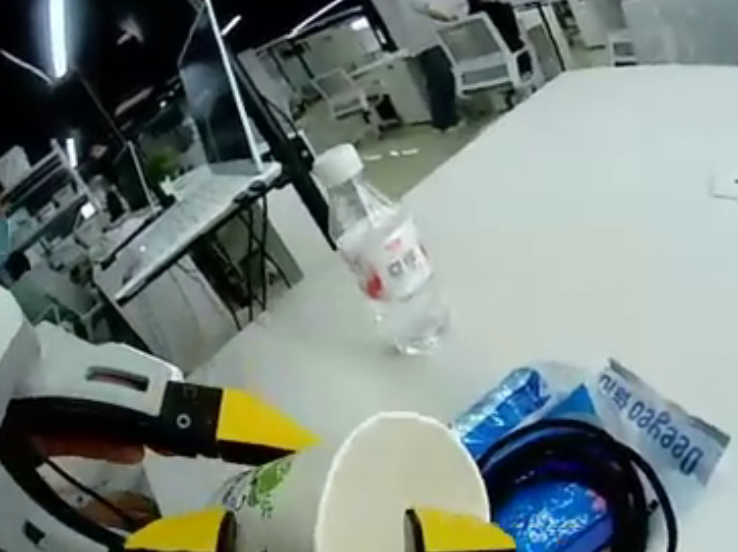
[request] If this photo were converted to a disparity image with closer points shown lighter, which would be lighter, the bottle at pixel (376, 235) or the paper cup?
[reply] the paper cup
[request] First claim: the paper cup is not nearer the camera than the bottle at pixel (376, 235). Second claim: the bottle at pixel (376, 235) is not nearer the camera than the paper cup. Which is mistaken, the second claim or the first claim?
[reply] the first claim
